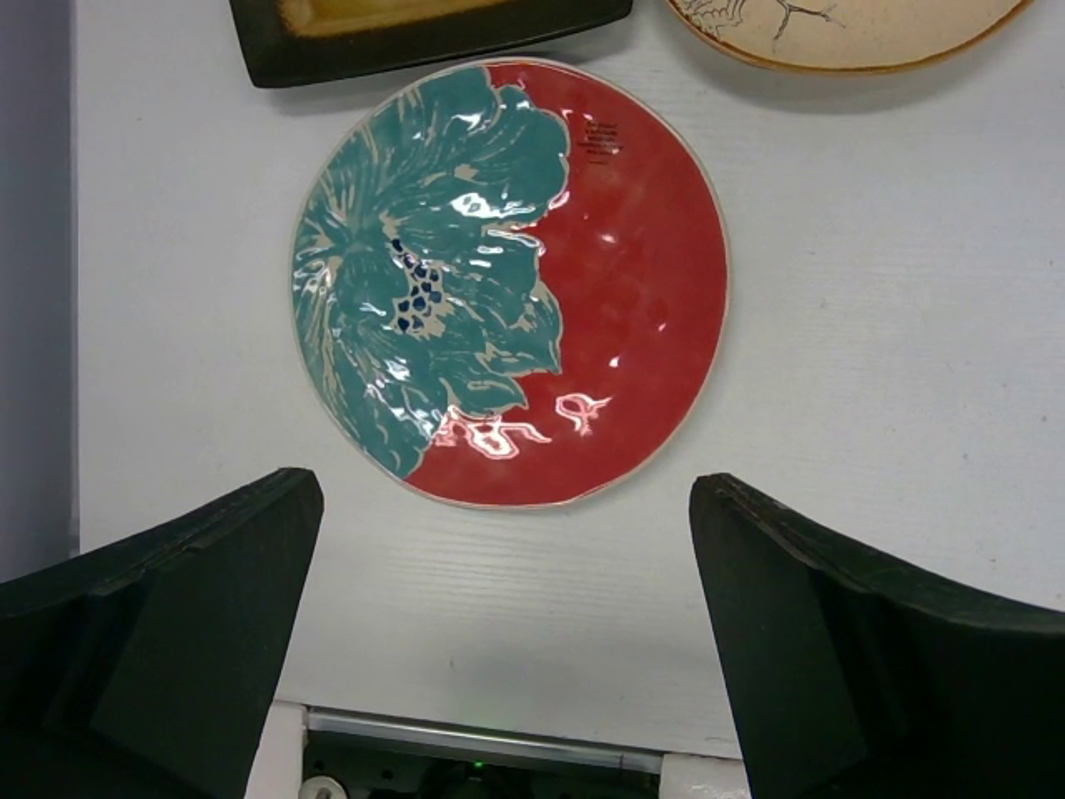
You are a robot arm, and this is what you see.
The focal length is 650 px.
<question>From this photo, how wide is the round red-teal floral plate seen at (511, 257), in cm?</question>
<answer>About 21.1 cm.</answer>
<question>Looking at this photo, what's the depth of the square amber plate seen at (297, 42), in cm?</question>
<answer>I'd estimate 31.6 cm.</answer>
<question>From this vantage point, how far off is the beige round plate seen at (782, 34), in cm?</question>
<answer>It's about 29.7 cm away.</answer>
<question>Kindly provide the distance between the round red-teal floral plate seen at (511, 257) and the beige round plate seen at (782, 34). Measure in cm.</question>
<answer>I'd say 16.1 cm.</answer>
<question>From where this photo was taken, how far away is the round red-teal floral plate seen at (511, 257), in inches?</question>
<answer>Somewhere near 12.7 in.</answer>
